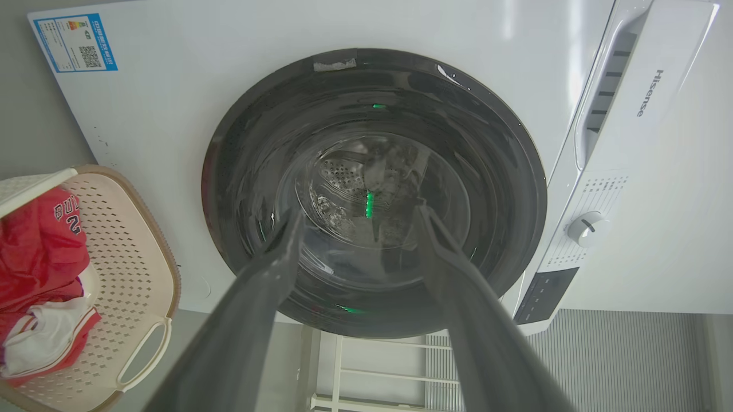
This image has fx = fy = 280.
camera depth of the spot at (626, 251):
26.0 inches
the basket located at (126, 252)–the spot at (417, 178) distance:
19.9 inches
the spot at (228, 47) to the spot at (556, 192) straight line:
19.6 inches
